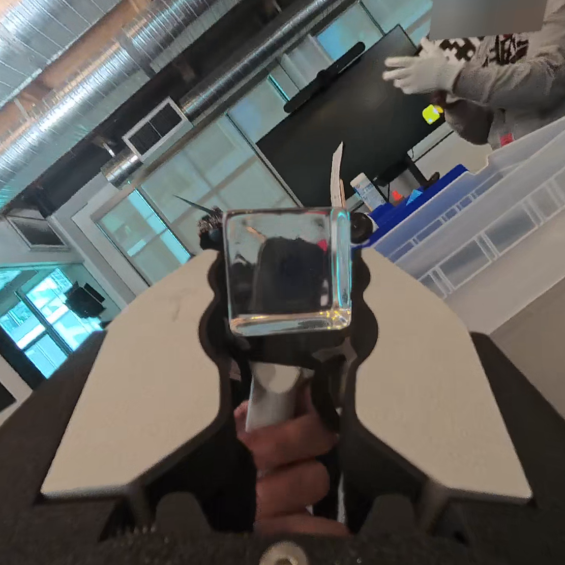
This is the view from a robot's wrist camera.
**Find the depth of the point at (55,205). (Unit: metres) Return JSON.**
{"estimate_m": 4.890}

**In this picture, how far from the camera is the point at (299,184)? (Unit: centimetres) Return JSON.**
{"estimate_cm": 389.6}

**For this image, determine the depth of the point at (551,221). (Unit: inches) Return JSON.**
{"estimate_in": 13.2}

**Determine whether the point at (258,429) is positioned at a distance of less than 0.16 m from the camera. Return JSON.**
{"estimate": false}

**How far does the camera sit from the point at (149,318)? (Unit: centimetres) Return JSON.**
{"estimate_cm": 9.5}

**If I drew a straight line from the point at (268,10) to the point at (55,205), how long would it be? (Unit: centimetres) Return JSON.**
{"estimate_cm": 329.5}

